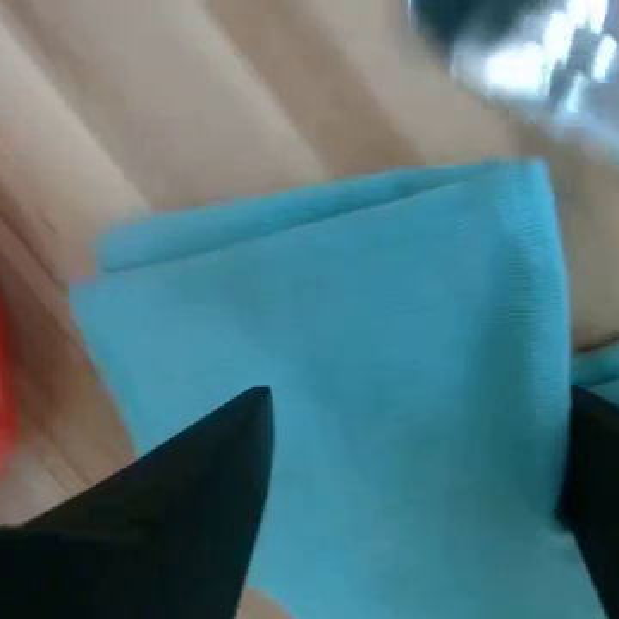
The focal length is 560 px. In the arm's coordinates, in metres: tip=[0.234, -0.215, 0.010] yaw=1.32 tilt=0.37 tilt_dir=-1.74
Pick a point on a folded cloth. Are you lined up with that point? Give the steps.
Folded cloth: at (361, 360)
Where the gripper would land: (409, 395)
Offset right in the picture ≈ -0.011 m
Offset up in the picture ≈ 0.006 m
Picture right, in the arm's axes = (cos(yaw), sin(yaw)) = (cos(1.32), sin(1.32)) = (0.248, 0.969)
Picture up, in the arm's axes = (-sin(yaw), cos(yaw)) = (-0.969, 0.248)
Move = offset right · picture right + offset up · picture up = -0.011 · (0.248, 0.969) + 0.006 · (-0.969, 0.248) = (-0.009, -0.009) m
Target = tip + move = (0.234, -0.215) + (-0.009, -0.009) = (0.225, -0.224) m
Distance to move = √((-0.009)² + (-0.009)²) = 0.013 m
Lined up (within 0.02 m)? 0.013 < 0.02, so yes
